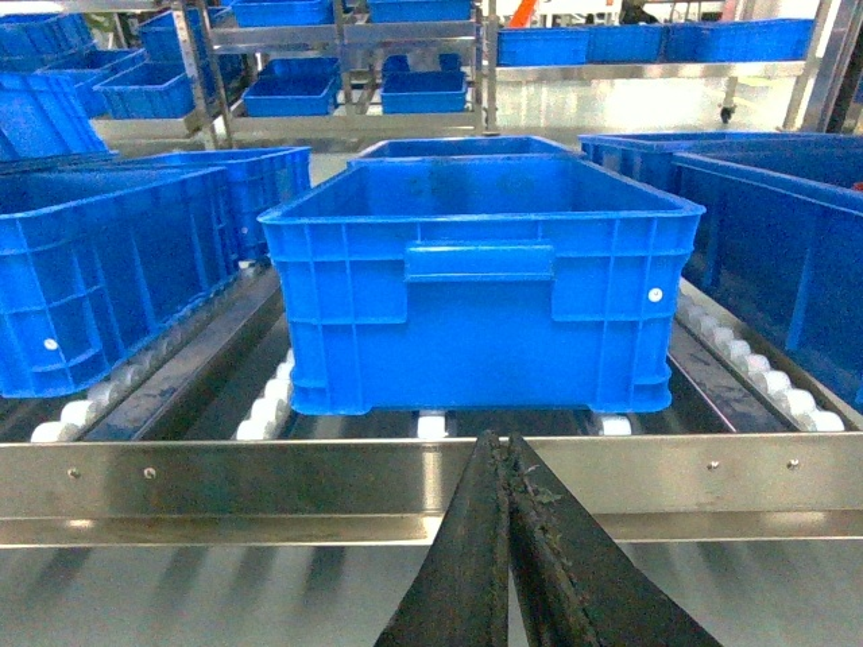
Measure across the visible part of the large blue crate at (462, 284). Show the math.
Real size ≈ 28.7 cm
Endpoints: (284, 286), (678, 282)
Size in the image = √((678 - 284)² + (286 - 282)²) = 394 px
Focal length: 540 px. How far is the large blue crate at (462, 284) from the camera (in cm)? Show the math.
Distance = focal length · real size / size in the image = 540 · 28.7 / 394 = 39.3 cm
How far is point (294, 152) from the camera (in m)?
1.062
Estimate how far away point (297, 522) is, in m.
0.402
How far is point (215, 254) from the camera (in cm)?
75.6
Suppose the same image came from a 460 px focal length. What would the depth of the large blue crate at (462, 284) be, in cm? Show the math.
Distance = focal length · real size / size in the image = 460 · 28.7 / 394 = 33.5 cm
